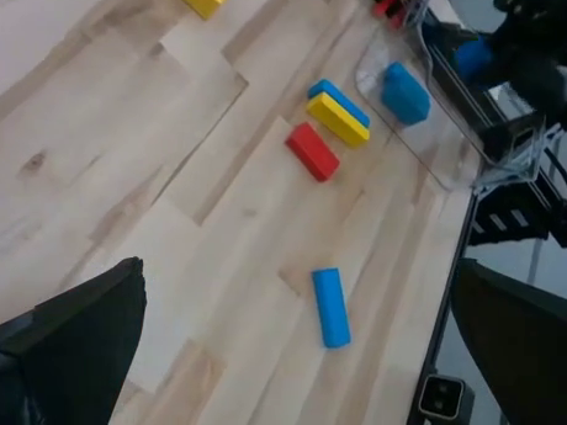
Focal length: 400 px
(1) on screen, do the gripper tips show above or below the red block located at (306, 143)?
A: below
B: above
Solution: A
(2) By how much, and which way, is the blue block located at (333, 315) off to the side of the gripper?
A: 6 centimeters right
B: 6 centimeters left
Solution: A
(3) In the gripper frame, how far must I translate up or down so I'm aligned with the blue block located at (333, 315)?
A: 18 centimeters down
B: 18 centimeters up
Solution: A
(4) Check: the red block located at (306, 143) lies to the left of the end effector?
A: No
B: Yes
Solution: A
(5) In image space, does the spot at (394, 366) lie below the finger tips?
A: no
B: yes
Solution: B
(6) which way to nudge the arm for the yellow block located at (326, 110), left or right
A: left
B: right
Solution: B
